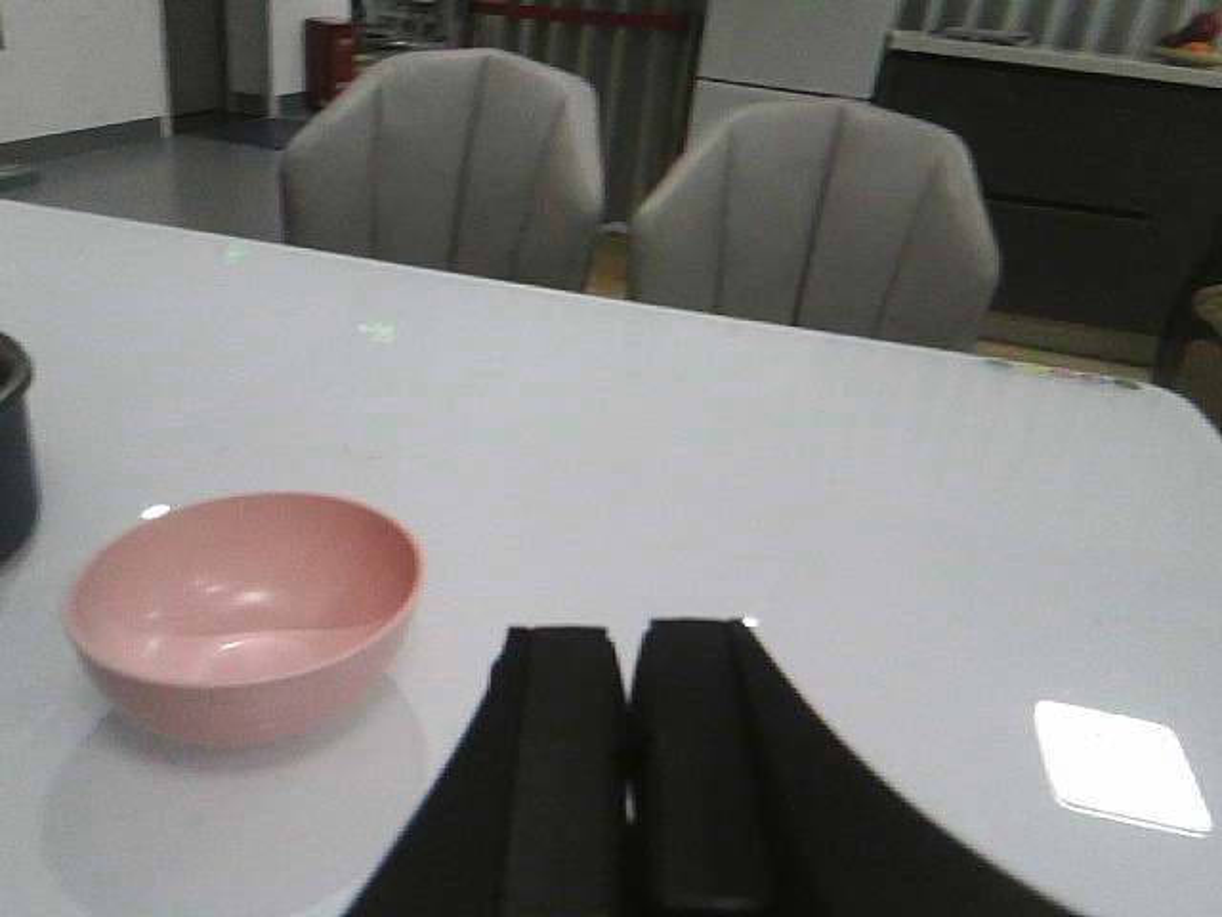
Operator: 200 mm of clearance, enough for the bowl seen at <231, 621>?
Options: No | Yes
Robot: Yes
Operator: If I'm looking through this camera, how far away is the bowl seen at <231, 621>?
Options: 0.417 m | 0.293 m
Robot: 0.417 m
